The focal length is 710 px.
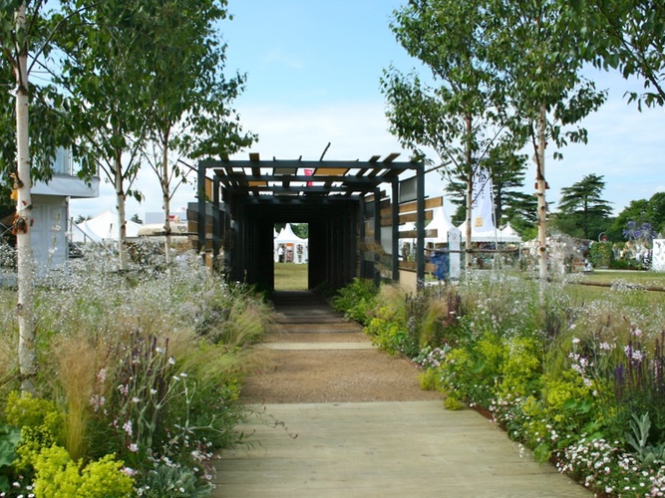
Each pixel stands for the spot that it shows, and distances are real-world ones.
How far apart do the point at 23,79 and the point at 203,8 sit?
632 centimetres

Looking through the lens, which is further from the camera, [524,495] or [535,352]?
[535,352]

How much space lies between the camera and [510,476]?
4.03 m

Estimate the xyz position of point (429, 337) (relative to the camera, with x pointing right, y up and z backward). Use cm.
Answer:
(104, -95, -763)

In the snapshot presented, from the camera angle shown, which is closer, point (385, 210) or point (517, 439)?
point (517, 439)

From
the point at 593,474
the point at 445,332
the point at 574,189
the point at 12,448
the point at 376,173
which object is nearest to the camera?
the point at 12,448

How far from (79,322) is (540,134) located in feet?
21.2

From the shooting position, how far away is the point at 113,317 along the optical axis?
462cm

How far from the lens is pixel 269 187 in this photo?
14.9 metres

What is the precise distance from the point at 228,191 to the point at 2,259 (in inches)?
345

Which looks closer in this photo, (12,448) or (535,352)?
(12,448)

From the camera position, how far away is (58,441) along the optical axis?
11.2 ft

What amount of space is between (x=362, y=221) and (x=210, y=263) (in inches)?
181

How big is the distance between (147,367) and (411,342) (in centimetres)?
479

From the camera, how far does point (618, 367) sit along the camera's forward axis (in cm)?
391

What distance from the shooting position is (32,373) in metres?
4.05

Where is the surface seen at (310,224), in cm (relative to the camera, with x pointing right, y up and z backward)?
(-77, 86, -2481)

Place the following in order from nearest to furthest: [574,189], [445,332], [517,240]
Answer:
[445,332], [517,240], [574,189]

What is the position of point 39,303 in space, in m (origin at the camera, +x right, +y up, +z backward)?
(-2.18, -0.40, -5.23)

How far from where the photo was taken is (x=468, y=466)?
421 cm

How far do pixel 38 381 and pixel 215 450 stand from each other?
1.15 m

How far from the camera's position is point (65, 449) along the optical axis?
3.32 m

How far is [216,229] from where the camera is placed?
12321mm
